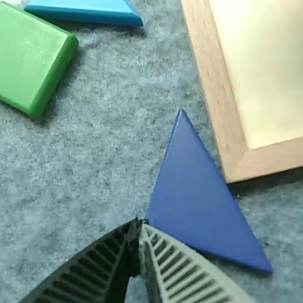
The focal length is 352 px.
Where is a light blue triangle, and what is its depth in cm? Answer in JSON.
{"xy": [88, 7], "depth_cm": 13.5}
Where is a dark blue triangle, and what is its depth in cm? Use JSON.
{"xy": [201, 201], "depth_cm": 12.5}
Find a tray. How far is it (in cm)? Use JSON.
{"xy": [209, 69], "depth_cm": 12.8}
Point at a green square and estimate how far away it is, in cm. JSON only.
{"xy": [18, 56], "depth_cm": 13.6}
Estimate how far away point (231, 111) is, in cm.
12.6
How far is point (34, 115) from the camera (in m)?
0.14
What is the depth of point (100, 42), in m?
0.14
